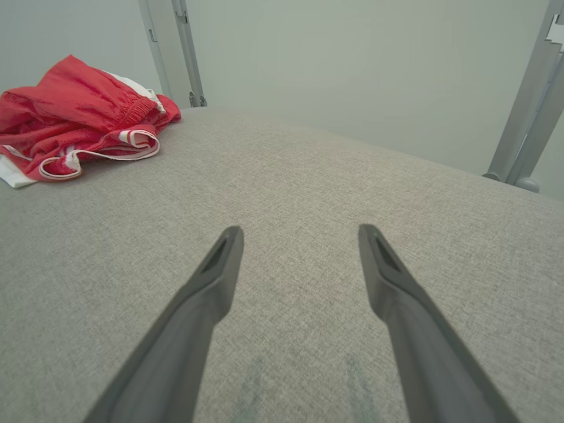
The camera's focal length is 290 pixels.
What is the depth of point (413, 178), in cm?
28.2
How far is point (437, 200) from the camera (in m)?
0.250
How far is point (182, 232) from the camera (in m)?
0.226
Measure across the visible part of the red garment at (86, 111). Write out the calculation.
Real size: about 15.1 cm
Edges: (40, 179), (112, 74)
Apparent size = sqrt((112 - 40)^2 + (179 - 74)^2) = 127 px
